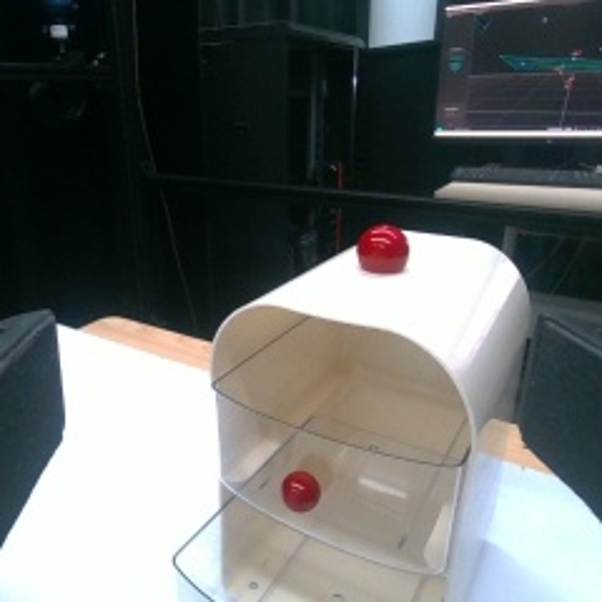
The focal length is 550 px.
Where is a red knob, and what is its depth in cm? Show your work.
Pixel: (382, 247)
Edges: (357, 249), (410, 249)
Size in the image = 410 - 357 = 53 px
True size ≈ 2.5 cm
Depth = focal length · true size / size in the image = 550 · 2.5 / 53 = 25.9 cm
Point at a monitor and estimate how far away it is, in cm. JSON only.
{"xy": [563, 66], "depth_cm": 137.1}
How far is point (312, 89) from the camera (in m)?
1.932
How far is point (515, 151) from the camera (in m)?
1.521
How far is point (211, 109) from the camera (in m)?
1.701
